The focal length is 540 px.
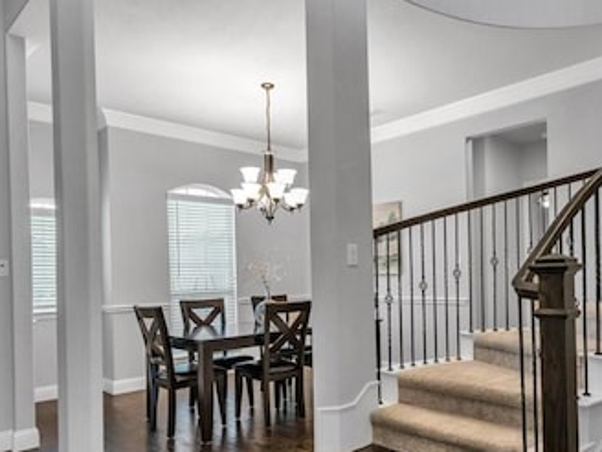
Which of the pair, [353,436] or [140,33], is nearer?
[353,436]

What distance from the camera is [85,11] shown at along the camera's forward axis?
3.26m

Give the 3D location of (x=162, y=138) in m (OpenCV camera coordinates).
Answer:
(-1.48, -0.93, 6.31)

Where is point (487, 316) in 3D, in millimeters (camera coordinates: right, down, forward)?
(1957, 952, 5391)

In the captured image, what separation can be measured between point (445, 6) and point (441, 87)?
161cm

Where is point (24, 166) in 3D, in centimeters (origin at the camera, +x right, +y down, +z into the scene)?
(-194, -40, 421)

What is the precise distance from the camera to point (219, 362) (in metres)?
4.58

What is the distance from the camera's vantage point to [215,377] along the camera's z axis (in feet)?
15.1

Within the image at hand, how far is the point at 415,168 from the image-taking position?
6154mm

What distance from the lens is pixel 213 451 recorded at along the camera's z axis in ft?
11.9

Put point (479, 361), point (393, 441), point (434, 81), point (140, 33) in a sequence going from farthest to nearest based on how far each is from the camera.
1. point (434, 81)
2. point (140, 33)
3. point (479, 361)
4. point (393, 441)

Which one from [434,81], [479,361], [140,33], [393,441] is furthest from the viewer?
[434,81]

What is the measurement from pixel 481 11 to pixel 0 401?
168 inches

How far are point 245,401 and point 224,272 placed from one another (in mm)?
1992

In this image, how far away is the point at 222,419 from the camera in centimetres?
429

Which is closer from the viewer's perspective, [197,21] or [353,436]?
[353,436]

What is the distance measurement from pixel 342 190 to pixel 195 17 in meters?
1.70

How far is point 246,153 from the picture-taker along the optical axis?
6987mm

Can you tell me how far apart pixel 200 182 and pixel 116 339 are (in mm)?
1984

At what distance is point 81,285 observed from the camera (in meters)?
3.11

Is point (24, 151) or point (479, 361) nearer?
point (479, 361)

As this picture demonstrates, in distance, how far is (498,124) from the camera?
17.3ft

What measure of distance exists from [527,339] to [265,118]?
3.92 meters
